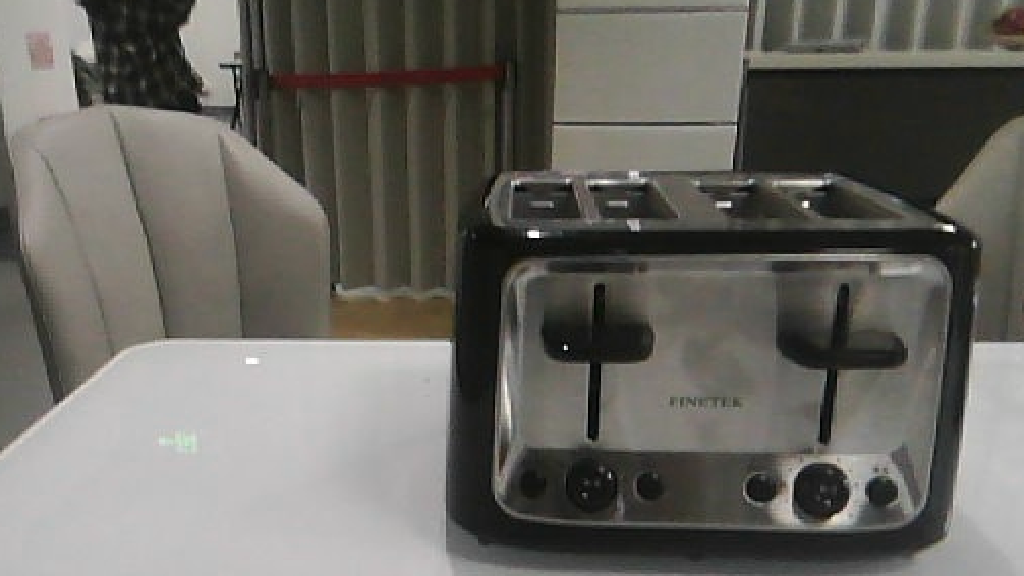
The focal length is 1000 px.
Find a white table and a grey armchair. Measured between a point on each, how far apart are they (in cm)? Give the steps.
White table: pixel (182, 540), depth ≈ 56.4 cm
Grey armchair: pixel (157, 231), depth ≈ 152.6 cm
Offset in the image plane ≈ 47.0 cm
Depth offset = 152.6 − 56.4 = 96.2 cm
Total distance = √(offset in the image plane² + depth offset²) = √(47.0² + 96.2²) = 107.1 cm
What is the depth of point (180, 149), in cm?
153.2
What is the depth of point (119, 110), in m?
1.485
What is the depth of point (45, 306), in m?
1.367
